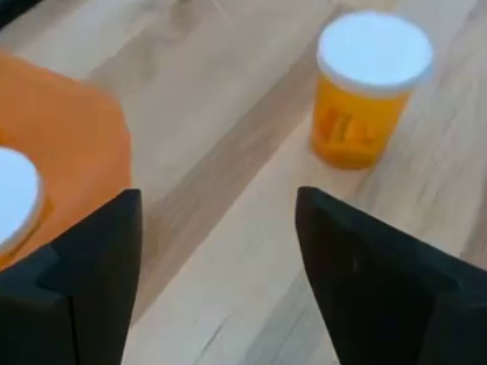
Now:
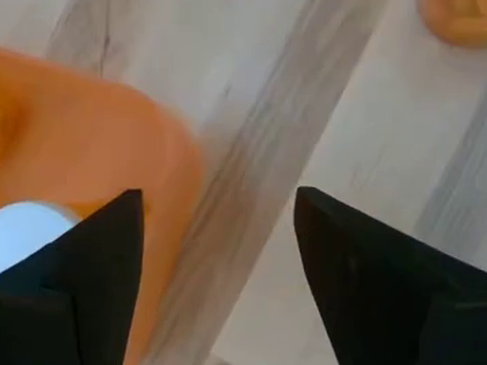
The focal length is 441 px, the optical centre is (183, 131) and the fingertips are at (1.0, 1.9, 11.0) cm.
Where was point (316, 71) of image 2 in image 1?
[234, 165]
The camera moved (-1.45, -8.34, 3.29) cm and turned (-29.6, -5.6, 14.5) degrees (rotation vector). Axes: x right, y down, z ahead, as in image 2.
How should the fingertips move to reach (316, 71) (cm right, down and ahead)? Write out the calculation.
Match in image 1: (234, 165)
Lens distortion: small
With the camera's turn undone = (234, 165) rotated by (29.6, 5.6, -14.5) degrees = (263, -98)
Shift in y = -98 − 71 = -169 px
Pixels from centre = -98 − 131 = -229 px
Depth = (focal length × move down − pixels from centre × move ahead) / shift = (441 × (-8.34) − (-229) × 3.29) / (-169) = (-3677.94 − (-753.41)) / (-169) = -2924.53 / (-169) = 17.3 cm
Right of the camera = (x − centre x) × depth / focal length = (316 − 183) × 17.3 / 441 = 5.2 cm
Down from the camera = (y − centre y) × depth / focal length = (71 − 131) × 17.3 / 441 = -2.4 cm
From the fingertips = (right, down, depth) − fingertips = (5.2, -2.4, 17.3) − (1.0, 1.9, 11.0) = (4.2, -4.3, 6.3) cm
If I closed now, would that point be between the fingertips? no
